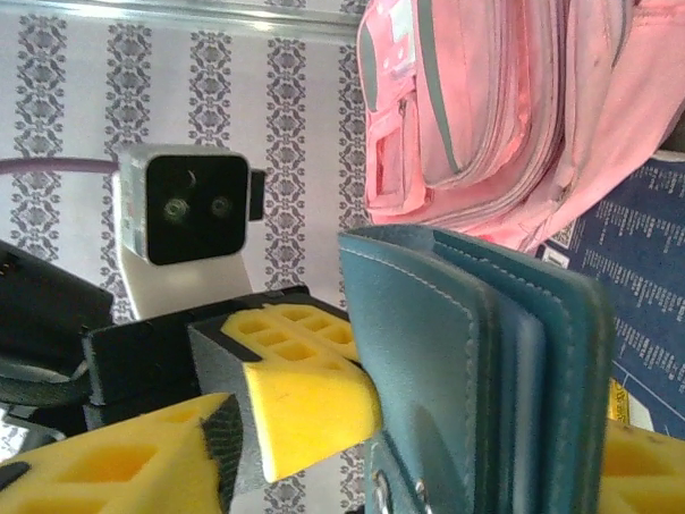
Lateral offset, tool tip to the bag seen at (513, 114)? Answer: 86 millimeters right.
how much further forward from the fingertips to the bag seen at (513, 114) Answer: 191 millimeters.
To point my fingers straight at the bag seen at (513, 114), up or down in my image? Answer: Up.
